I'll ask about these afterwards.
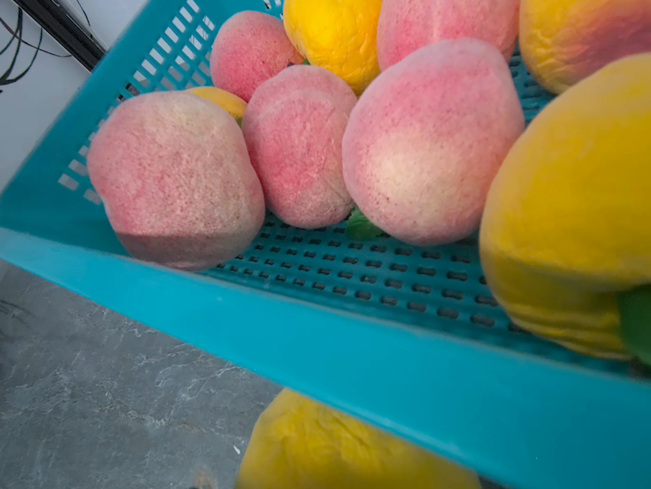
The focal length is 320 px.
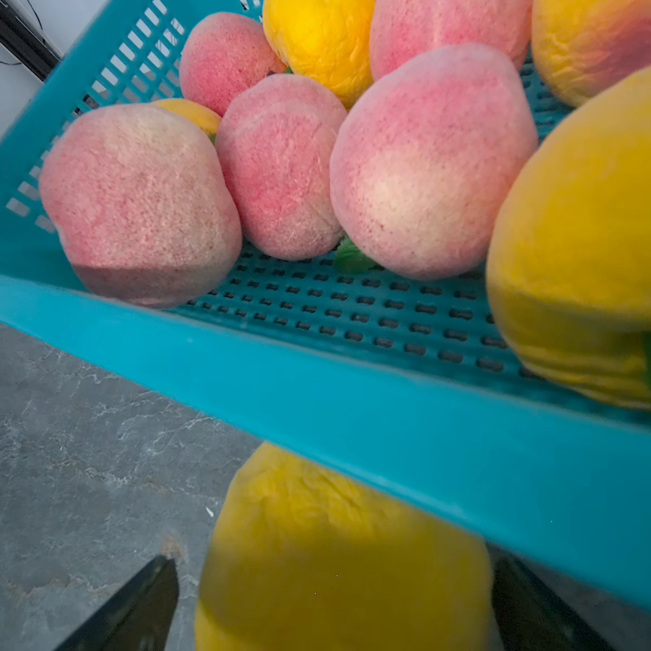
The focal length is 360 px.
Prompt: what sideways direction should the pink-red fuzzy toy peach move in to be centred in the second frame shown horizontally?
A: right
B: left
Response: A

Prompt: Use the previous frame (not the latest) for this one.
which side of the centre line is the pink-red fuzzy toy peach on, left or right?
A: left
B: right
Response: A

